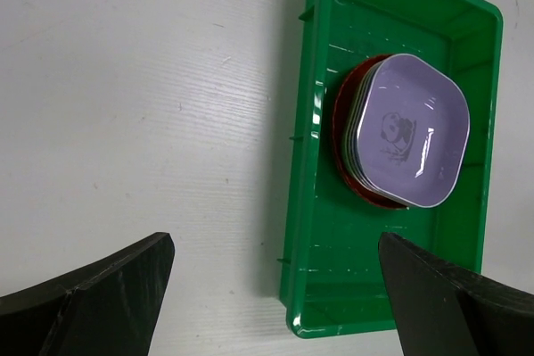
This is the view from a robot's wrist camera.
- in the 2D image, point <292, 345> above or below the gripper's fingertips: Below.
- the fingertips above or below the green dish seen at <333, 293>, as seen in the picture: Above.
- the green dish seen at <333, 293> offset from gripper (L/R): 5.8 cm to the right.
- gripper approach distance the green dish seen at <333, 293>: 8.3 cm.
